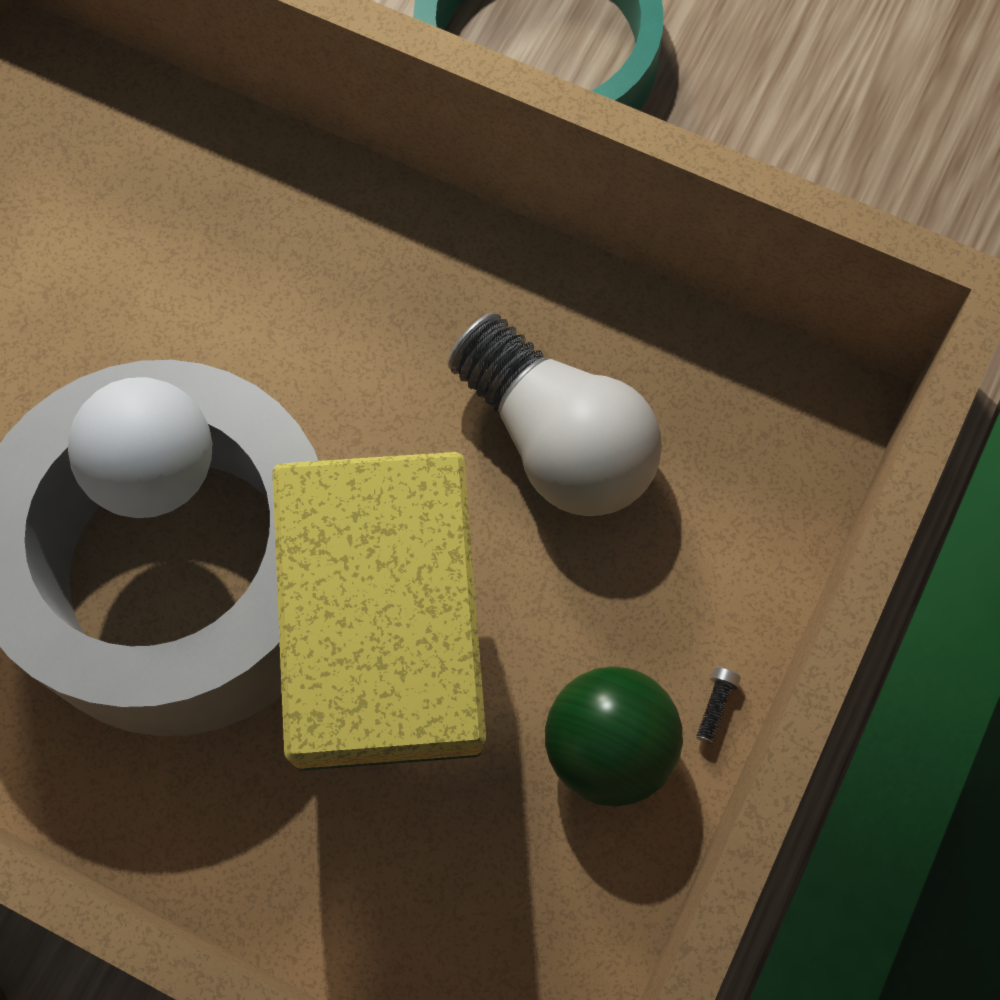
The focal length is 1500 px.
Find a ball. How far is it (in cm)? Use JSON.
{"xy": [140, 447], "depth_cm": 43.7}
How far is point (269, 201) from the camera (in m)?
0.56
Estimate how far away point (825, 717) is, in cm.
41.5
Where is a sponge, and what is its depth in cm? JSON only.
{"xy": [377, 612], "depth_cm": 42.3}
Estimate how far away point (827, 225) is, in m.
0.47
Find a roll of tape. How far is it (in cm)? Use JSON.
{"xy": [52, 526], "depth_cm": 48.8}
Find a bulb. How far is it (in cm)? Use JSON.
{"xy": [562, 420], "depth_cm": 47.6}
